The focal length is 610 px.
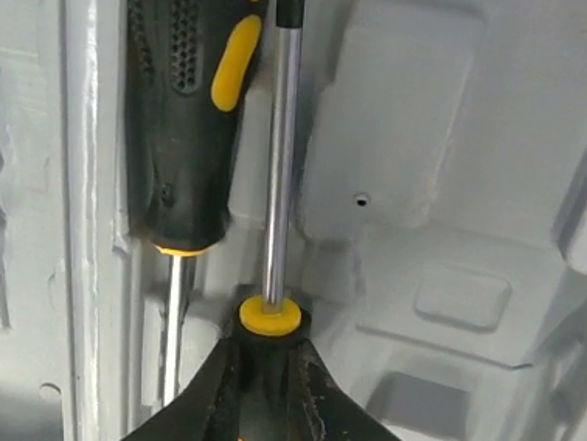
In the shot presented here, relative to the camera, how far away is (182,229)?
131 mm

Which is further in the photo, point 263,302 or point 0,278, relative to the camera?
point 0,278

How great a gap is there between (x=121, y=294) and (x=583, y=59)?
11.0 cm

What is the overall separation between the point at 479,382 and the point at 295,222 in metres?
0.061

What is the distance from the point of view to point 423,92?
0.119 metres

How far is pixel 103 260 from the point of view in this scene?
141 millimetres

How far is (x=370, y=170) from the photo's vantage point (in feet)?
0.417

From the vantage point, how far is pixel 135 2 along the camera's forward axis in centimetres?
11.1

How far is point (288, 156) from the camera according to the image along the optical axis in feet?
0.393

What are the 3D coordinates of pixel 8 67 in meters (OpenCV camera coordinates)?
(-0.065, -0.035, 0.138)

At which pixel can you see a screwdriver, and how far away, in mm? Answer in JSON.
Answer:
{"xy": [283, 129], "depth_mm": 117}

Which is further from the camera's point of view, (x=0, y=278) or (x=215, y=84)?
(x=0, y=278)

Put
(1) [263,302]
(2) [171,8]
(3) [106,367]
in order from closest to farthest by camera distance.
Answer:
(2) [171,8]
(1) [263,302]
(3) [106,367]

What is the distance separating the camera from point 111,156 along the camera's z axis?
5.07 inches

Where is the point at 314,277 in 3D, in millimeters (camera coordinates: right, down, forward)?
(5, 14, 145)

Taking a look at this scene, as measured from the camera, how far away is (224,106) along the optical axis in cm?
11.8

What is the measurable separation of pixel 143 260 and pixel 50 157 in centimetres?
3.1

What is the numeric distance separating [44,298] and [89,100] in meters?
0.071
